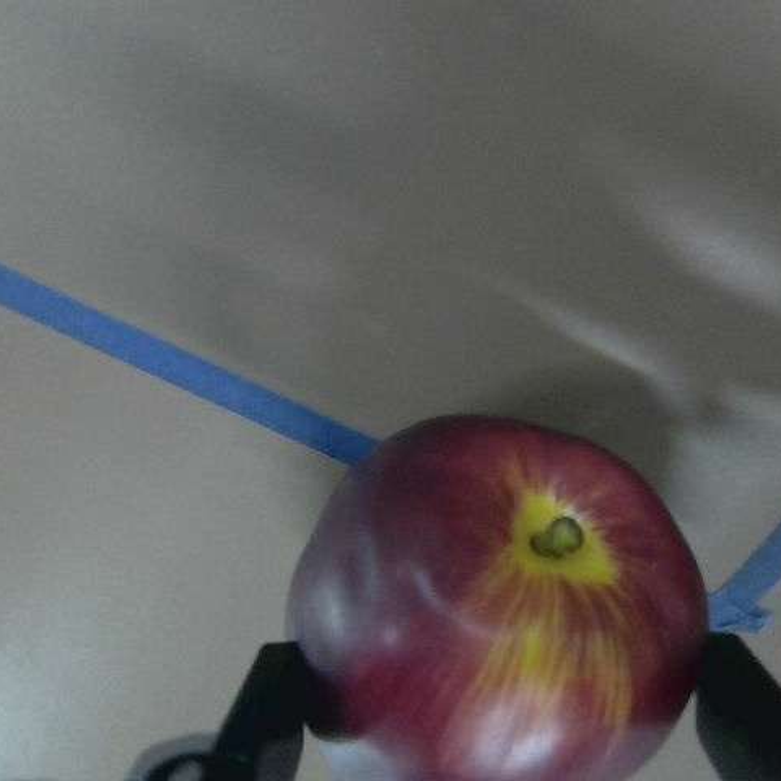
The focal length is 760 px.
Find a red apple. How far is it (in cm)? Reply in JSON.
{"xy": [498, 602], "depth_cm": 11.2}
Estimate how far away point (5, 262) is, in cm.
16.7
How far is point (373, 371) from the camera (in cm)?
16.6
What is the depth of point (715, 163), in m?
0.136
